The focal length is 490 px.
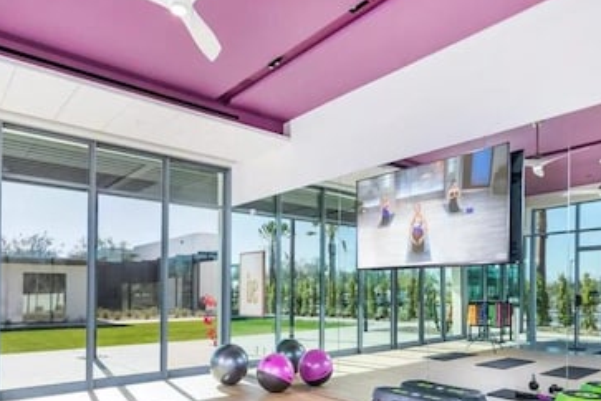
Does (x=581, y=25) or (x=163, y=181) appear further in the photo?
(x=163, y=181)

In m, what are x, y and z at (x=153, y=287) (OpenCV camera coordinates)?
(-2.23, 1.32, 7.12)

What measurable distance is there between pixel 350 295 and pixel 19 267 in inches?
186

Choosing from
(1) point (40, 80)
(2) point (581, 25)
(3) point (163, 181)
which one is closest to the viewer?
(2) point (581, 25)

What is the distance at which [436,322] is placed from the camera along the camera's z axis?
6.93 meters

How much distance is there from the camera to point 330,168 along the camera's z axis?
6379mm

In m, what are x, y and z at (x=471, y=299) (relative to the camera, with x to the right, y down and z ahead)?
(2.20, 1.30, 6.39)

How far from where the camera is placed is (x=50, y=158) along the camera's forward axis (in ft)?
21.0

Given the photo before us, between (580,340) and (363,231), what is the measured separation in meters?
2.60

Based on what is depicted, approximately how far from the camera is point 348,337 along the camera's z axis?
7.80 metres

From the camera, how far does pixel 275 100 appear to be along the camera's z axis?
20.9ft

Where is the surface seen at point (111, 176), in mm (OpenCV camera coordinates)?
(-2704, -329, 6858)

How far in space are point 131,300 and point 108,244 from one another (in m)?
0.89

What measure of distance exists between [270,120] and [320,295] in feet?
9.72

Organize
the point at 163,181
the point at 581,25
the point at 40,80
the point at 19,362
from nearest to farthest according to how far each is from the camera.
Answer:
the point at 581,25 → the point at 40,80 → the point at 19,362 → the point at 163,181

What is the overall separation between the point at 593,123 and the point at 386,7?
200 cm

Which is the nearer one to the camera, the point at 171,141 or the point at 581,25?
the point at 581,25

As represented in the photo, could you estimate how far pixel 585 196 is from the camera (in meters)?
4.91

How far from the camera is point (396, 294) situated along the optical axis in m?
7.22

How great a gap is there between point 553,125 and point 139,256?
547cm

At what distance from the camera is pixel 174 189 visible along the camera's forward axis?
24.7 feet

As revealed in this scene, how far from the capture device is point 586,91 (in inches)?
160

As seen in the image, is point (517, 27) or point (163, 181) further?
point (163, 181)
